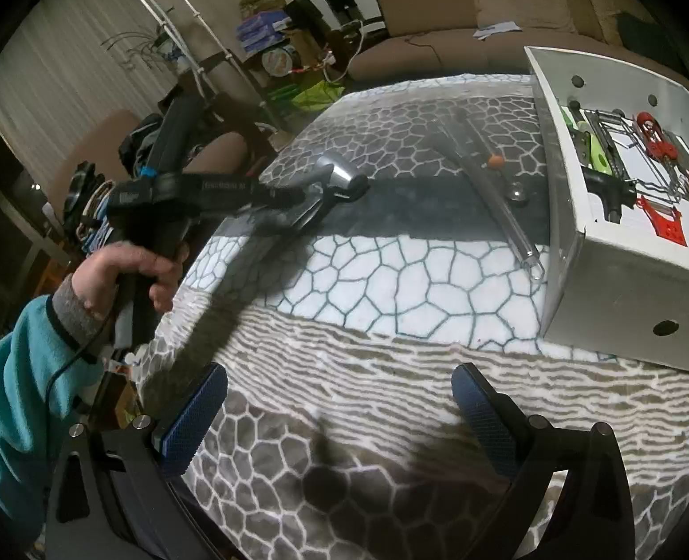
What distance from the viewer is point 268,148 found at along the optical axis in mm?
938

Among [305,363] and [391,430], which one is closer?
[391,430]

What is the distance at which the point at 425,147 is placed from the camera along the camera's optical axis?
307mm

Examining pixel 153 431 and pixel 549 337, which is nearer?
pixel 153 431

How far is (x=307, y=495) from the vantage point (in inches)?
5.72

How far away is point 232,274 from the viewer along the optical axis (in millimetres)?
323

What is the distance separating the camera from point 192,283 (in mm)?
361

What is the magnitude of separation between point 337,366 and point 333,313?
0.152 ft

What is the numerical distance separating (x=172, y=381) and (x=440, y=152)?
42.4 cm

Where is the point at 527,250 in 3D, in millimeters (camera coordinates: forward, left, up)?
(169, -135, 22)

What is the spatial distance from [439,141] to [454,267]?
0.658 ft

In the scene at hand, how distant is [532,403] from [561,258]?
8.7 centimetres

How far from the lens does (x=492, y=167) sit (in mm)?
240

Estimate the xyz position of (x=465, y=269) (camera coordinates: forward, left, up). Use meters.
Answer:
(0.197, -0.094, 0.009)

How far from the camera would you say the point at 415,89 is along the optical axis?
1.434 ft

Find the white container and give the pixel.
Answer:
(612, 264)

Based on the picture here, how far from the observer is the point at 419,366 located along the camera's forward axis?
0.564 ft

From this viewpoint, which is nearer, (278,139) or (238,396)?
(238,396)

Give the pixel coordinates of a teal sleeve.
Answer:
(22, 366)
